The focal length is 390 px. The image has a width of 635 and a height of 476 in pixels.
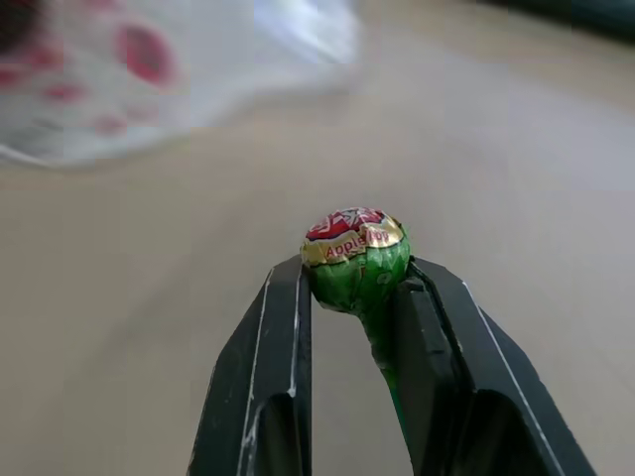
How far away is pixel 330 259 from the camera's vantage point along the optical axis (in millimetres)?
84

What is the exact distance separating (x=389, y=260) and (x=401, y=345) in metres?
0.017

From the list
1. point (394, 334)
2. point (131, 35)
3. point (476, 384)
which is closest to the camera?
point (476, 384)

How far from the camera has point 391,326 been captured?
0.085 m

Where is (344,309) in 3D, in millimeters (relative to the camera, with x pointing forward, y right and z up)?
(86, 7, -15)

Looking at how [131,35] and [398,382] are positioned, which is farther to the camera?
[131,35]

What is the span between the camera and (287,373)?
0.197ft

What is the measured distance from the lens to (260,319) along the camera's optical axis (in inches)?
2.72

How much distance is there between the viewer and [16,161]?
0.578 feet

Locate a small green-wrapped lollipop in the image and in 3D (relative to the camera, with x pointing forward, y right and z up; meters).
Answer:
(356, 260), at (0.082, 0.009, -0.004)

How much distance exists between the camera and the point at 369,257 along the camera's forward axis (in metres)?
0.082

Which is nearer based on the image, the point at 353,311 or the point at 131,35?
the point at 353,311

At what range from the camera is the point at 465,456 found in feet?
0.203

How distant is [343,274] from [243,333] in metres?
0.025

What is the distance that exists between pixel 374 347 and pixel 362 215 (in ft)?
0.097

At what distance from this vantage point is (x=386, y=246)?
84 mm

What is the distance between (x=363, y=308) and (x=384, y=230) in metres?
0.018

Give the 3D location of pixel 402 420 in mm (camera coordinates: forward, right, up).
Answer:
(77, 17, -35)
